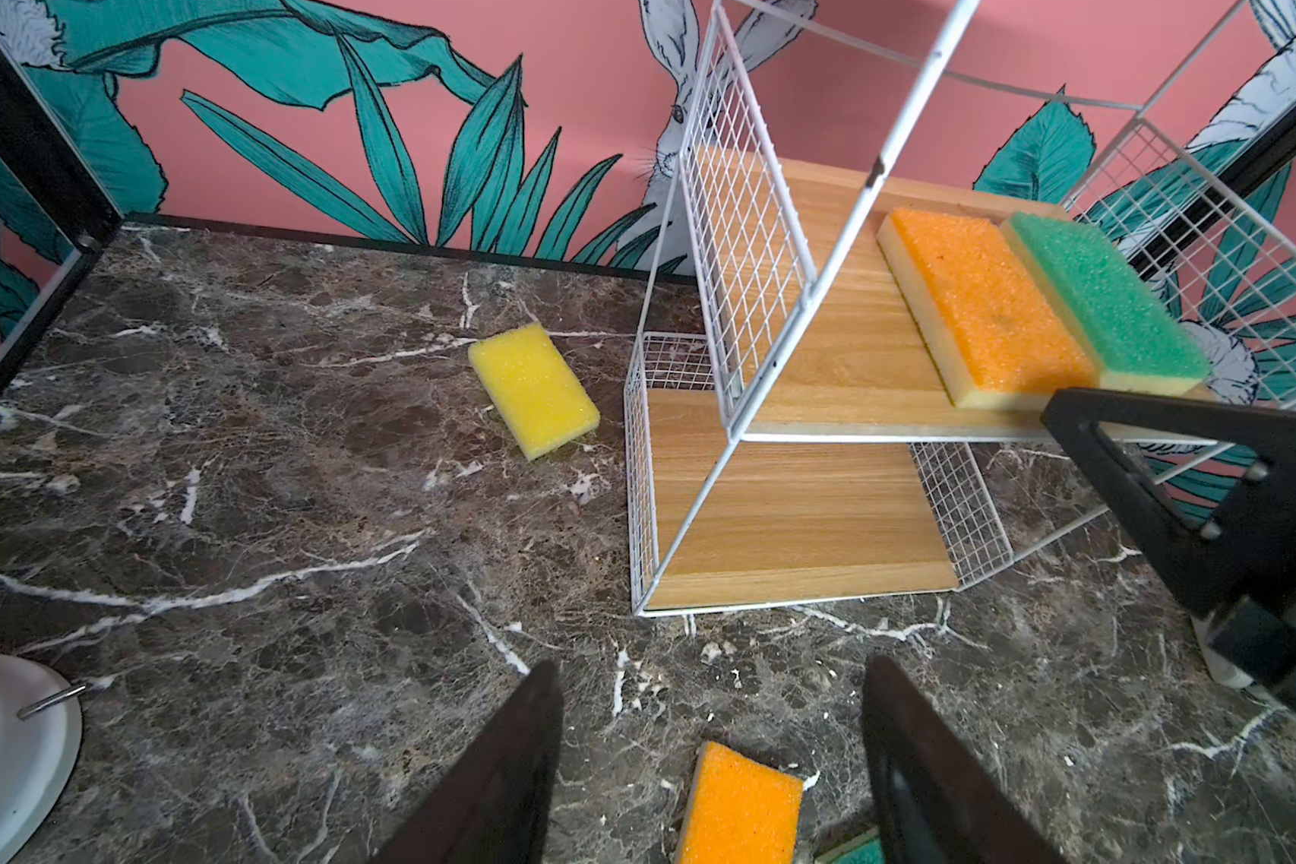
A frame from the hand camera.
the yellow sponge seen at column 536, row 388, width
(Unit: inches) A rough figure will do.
~3 in

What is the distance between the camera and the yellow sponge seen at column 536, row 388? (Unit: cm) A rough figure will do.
~45 cm

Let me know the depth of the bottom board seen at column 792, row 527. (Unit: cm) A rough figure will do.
~45 cm

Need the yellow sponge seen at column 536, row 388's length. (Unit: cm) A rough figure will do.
~12 cm

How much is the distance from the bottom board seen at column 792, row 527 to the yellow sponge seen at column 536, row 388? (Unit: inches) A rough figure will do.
~10 in

